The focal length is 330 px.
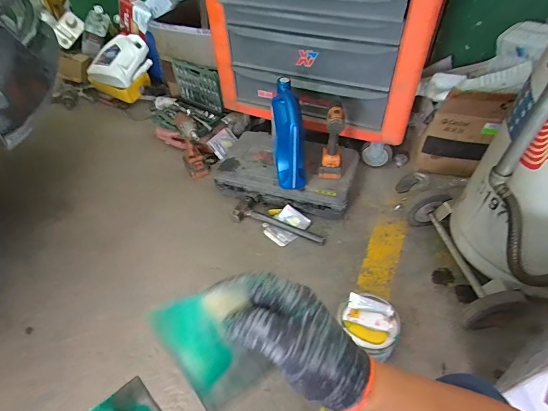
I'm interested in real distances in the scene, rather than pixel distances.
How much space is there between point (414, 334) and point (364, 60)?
0.818 metres

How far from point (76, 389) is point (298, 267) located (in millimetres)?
665

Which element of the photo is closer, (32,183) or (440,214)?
(440,214)

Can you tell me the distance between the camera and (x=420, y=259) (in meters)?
1.003

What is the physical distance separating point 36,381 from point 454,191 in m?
1.288

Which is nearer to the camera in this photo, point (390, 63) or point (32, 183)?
point (390, 63)

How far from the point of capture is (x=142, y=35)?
1646 millimetres

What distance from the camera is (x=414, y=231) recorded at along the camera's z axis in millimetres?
1058

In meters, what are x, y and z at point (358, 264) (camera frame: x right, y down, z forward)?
(0.267, 0.187, 1.041)

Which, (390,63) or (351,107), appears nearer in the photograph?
(390,63)

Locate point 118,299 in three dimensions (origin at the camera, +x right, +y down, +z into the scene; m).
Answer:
(-0.464, 0.281, 0.975)

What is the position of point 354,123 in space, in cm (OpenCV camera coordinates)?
(30.6, -31.1, 125.0)

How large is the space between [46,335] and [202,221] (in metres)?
0.553

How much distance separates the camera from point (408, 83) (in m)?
0.980

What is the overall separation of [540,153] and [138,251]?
1093mm

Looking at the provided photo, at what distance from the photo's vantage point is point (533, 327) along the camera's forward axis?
815 mm

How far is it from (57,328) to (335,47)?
1.205 m

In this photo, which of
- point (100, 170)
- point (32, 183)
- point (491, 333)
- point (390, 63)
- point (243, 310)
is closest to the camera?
point (243, 310)

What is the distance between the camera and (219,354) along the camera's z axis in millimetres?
265

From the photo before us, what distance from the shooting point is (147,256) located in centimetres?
109.5

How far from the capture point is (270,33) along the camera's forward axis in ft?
3.972

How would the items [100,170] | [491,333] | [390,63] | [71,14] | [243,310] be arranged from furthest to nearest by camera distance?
[71,14]
[100,170]
[390,63]
[491,333]
[243,310]

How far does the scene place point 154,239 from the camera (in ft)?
3.742
